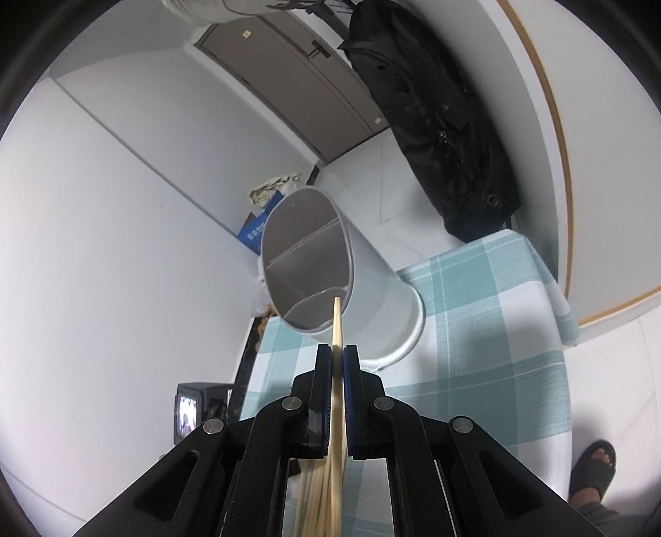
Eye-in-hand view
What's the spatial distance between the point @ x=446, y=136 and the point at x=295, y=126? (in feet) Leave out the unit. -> 7.8
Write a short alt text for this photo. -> A black gripper holds a thin wooden stick in front of a divided grey-white container on a teal and white checked cloth.
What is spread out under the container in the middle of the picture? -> It is a checkered cloth.
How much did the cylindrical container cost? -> The photo doesn't show what the container cost, so I can't tell.
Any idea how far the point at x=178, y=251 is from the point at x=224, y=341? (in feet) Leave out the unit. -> 1.7
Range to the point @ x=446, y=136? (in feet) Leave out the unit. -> 0.9
